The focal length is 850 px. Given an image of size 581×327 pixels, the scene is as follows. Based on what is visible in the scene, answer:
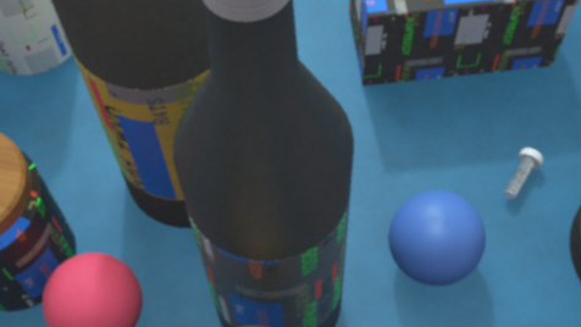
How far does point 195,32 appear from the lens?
0.39m

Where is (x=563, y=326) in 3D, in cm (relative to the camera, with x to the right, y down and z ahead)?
(16.2, 9.7, 50.6)

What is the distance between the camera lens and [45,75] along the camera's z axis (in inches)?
23.87

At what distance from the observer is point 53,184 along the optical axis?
0.56 metres

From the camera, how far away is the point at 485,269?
525mm

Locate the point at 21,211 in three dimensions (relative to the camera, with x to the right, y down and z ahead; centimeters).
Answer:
(-14.2, 2.5, 44.6)

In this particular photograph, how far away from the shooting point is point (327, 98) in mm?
337

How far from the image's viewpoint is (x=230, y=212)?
336 millimetres

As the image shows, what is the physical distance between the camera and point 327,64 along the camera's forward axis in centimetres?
60.5

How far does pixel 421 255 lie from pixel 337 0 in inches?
9.16

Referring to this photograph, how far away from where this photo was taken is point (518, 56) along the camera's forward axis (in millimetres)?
584

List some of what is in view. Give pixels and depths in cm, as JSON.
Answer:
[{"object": "box", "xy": [460, 1], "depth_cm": 53.3}]
